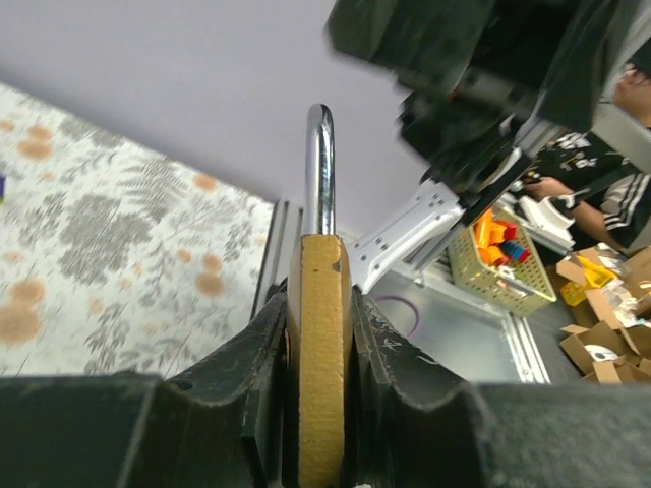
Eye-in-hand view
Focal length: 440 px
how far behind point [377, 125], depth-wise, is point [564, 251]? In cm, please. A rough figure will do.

62 cm.

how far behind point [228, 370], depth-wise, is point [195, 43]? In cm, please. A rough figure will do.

55 cm.

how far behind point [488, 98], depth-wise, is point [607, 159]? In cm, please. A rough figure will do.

112 cm.

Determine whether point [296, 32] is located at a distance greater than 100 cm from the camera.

No.

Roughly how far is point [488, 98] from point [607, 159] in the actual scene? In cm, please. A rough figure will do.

138 cm.

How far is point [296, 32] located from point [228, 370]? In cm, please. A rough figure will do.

63 cm.

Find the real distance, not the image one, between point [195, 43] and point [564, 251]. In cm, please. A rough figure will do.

119 cm.

